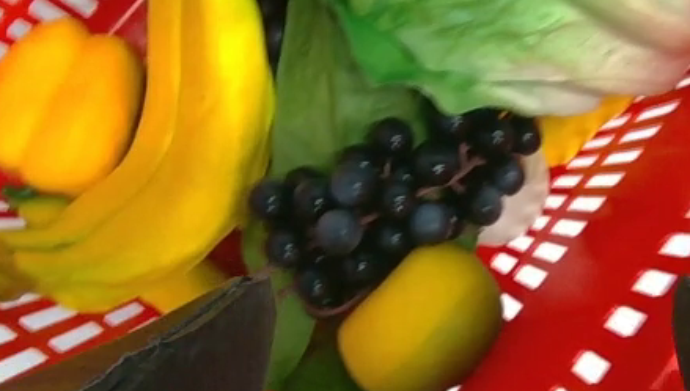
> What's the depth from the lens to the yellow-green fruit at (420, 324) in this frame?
Roughly 10.7 inches.
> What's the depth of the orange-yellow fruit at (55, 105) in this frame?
Roughly 13.7 inches.
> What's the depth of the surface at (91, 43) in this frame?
Roughly 14.1 inches.
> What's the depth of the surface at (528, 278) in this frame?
Roughly 11.9 inches.
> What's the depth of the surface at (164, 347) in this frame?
Roughly 4.1 inches.
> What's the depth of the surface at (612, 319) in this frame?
Roughly 8.4 inches.
